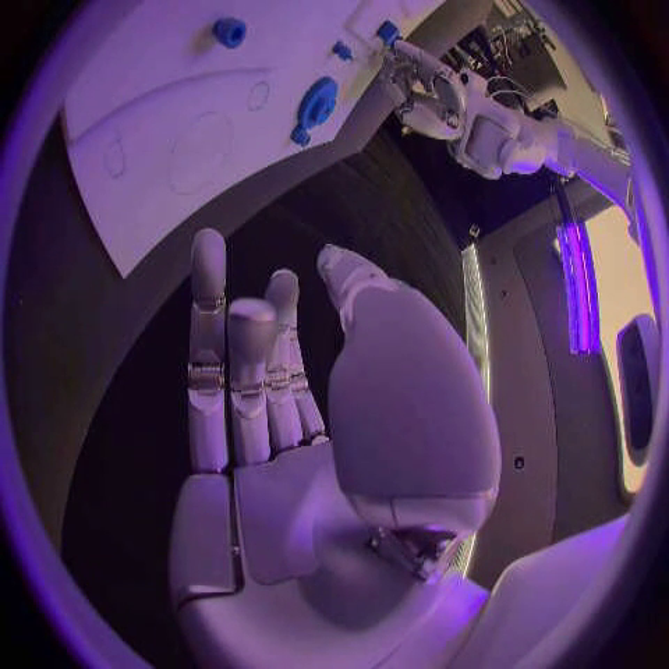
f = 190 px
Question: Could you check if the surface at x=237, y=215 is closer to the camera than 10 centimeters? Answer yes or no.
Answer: no

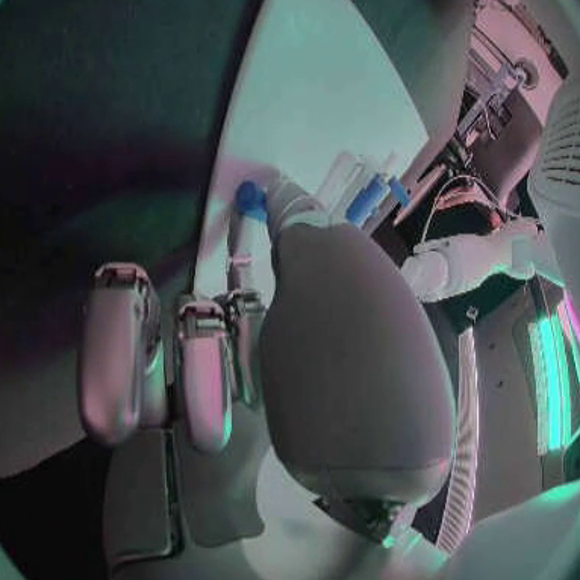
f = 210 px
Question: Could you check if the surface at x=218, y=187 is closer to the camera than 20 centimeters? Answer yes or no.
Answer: yes

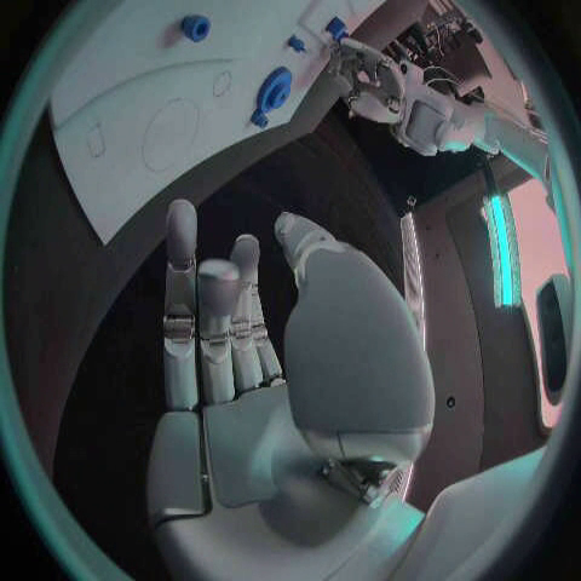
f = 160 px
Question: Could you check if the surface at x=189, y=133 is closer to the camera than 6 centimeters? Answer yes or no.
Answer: no

